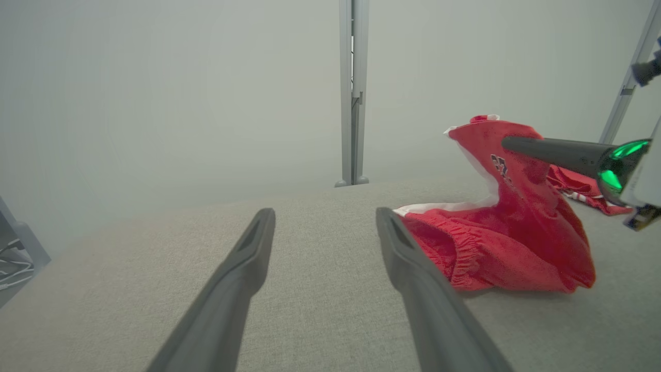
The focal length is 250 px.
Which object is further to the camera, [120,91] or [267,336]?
[120,91]

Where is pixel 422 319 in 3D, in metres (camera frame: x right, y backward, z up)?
(0.023, -0.064, -0.031)

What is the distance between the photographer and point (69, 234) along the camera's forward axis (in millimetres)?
703

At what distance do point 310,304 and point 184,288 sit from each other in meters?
0.134

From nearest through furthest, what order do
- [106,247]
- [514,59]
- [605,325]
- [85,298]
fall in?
[605,325]
[85,298]
[106,247]
[514,59]

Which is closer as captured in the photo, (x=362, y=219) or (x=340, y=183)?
(x=362, y=219)

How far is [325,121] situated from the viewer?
28.09 inches

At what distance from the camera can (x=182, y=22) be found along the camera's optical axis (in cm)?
54.4

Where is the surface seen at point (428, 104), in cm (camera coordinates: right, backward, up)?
(29.0, -75.2, 28.2)

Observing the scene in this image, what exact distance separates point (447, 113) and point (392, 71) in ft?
0.749

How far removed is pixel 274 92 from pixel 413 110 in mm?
408

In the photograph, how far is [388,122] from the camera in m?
0.759

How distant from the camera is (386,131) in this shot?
772 millimetres

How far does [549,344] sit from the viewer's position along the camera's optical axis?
195 millimetres

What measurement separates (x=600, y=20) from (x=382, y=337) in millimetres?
1138

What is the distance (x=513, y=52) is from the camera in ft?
2.359

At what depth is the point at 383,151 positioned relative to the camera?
80.2 centimetres

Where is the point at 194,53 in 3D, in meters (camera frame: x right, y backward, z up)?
(-0.318, -0.575, 0.336)

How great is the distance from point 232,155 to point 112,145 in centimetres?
29.1

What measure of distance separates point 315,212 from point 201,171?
1.557 feet

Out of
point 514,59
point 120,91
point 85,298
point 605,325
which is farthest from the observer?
point 514,59

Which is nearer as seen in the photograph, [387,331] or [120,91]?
[387,331]

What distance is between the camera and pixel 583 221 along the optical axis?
1.089ft
